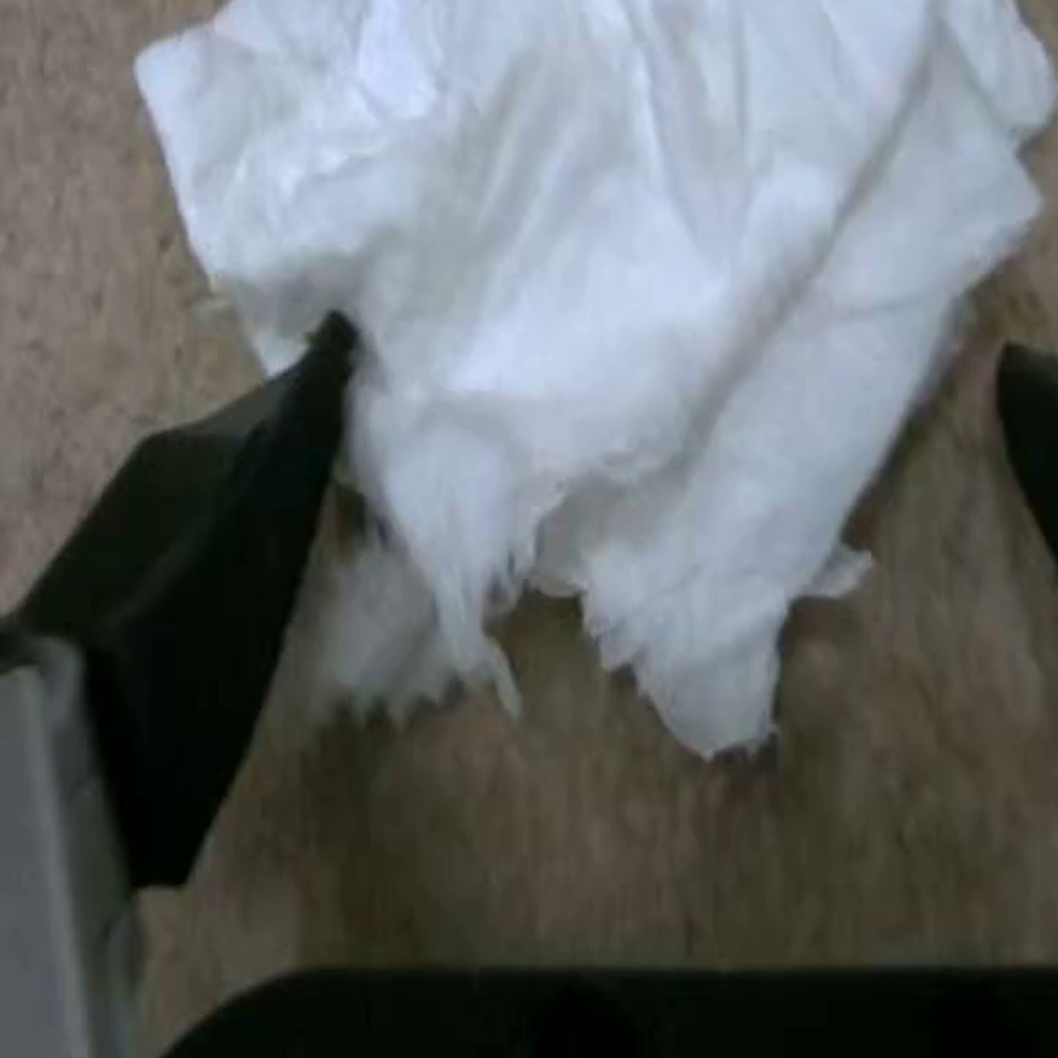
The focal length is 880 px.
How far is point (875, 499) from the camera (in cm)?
13.1
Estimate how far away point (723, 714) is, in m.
0.114
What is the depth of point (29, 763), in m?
0.066
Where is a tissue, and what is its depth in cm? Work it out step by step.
Location: (610, 240)
Edges: (252, 350), (1053, 109)
Apparent size = sqrt((1053 - 252)**2 + (350 - 109)**2) = 836 px
Physical size ~ 12.1 cm
Distance = focal length * physical size / apparent size = 880 * 12.1 / 836 = 12.7 cm
